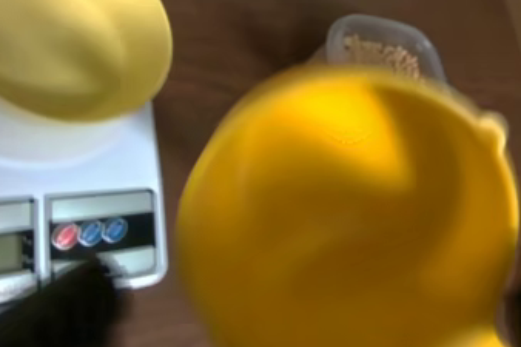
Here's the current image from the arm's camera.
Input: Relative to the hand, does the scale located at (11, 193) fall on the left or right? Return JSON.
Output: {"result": "left"}
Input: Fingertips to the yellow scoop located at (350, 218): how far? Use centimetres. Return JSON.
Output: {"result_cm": 3.0}
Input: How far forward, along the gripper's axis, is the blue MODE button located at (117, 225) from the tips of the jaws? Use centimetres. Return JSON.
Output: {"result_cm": 18.3}
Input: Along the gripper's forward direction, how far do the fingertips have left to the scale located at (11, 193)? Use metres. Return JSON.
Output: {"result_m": 0.162}
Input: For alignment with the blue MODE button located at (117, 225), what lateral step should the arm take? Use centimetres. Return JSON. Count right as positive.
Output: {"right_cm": -13.0}
